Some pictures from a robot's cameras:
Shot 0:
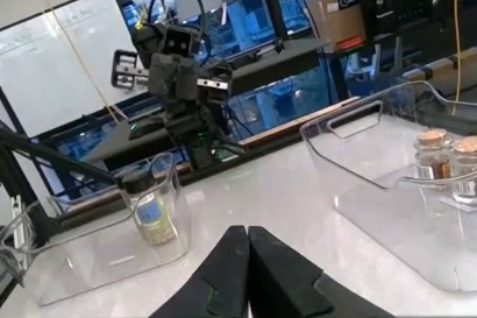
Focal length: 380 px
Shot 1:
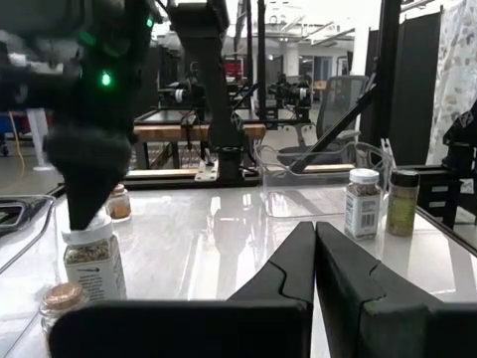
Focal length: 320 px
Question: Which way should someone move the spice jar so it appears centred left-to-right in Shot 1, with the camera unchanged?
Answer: left

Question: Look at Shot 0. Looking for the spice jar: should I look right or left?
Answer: left

